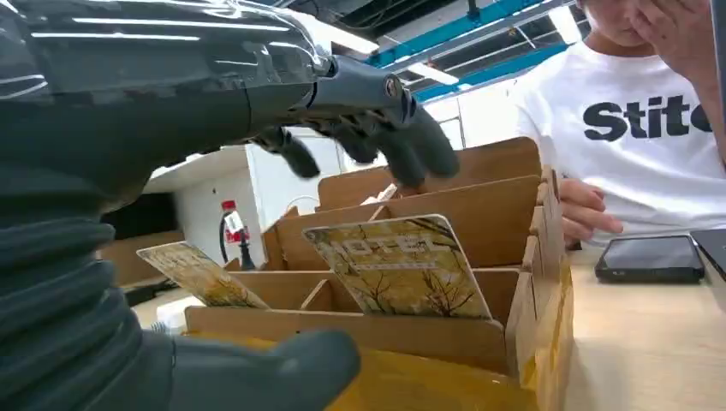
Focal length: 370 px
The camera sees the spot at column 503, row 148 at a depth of 10.1in.
